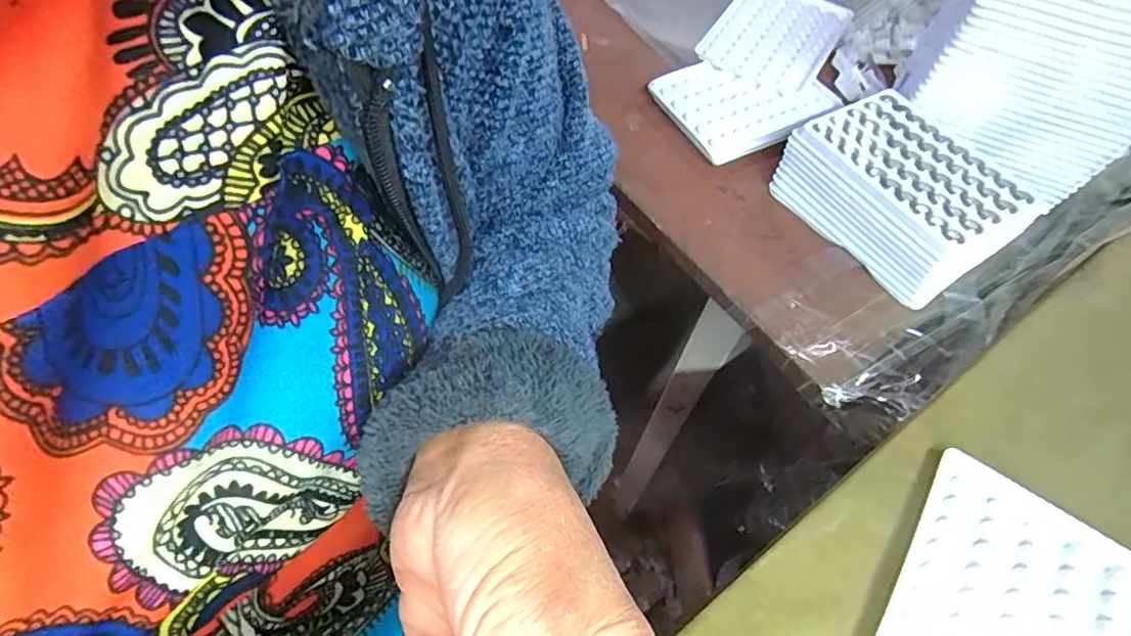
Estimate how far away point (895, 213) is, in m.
0.357
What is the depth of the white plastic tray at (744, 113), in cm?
46.0
